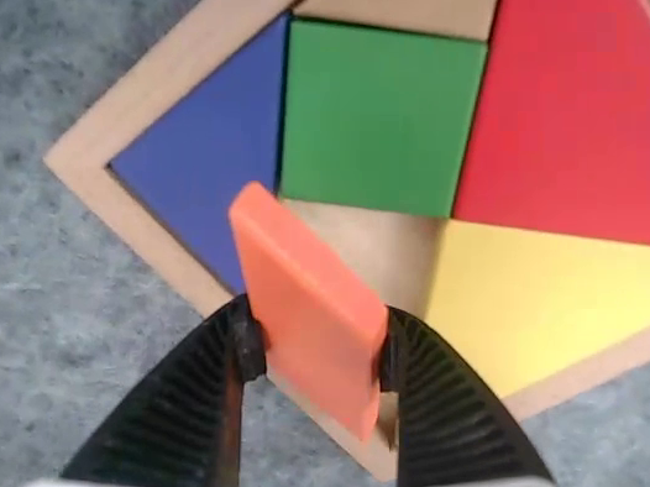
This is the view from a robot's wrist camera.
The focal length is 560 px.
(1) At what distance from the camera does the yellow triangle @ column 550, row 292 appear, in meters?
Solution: About 0.121 meters.
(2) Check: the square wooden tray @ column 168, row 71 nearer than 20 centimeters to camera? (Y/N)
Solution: Y.
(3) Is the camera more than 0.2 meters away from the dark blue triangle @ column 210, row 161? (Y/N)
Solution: N.
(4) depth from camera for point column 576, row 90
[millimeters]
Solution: About 100 millimeters.
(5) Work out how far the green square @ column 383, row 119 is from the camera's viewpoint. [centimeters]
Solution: About 10.6 centimeters.
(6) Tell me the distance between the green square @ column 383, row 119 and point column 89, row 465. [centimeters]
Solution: About 7.4 centimeters.
